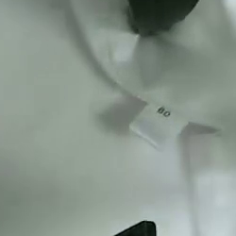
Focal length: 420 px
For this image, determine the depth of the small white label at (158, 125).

15.1 cm

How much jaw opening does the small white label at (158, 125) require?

1.6 cm

